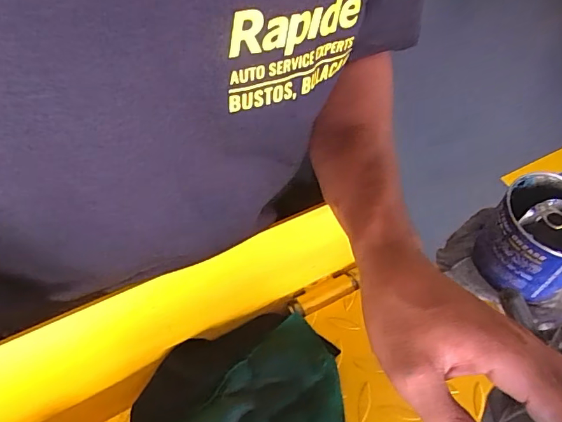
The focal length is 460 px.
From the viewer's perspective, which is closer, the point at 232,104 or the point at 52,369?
the point at 232,104

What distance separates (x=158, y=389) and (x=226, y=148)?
213mm

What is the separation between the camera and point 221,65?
235 mm

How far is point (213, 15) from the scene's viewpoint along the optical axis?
21.2 centimetres

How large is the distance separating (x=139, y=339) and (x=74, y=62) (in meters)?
0.237

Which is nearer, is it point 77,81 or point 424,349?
point 77,81

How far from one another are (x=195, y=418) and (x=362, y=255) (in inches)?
7.18

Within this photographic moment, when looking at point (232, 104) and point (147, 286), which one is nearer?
point (232, 104)

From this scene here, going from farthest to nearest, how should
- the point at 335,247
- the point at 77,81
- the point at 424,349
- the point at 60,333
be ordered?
the point at 335,247
the point at 60,333
the point at 424,349
the point at 77,81

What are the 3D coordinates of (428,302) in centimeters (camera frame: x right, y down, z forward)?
(8.3, 5.2, 25.3)

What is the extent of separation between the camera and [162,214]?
28.2cm

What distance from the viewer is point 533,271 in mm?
420

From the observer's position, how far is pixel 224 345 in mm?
392

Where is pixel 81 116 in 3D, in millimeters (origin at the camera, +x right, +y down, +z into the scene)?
(-93, -44, 220)

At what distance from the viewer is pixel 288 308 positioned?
1.375 feet

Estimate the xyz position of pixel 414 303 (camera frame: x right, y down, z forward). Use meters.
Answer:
(0.076, 0.052, 0.255)

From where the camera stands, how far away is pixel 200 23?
212 mm

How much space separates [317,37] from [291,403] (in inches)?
10.38

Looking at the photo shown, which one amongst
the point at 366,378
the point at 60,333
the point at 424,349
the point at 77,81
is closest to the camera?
the point at 77,81

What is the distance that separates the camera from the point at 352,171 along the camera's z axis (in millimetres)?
341

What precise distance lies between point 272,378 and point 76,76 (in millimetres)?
263

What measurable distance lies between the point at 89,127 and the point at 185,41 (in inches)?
2.44

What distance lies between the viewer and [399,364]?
0.245m
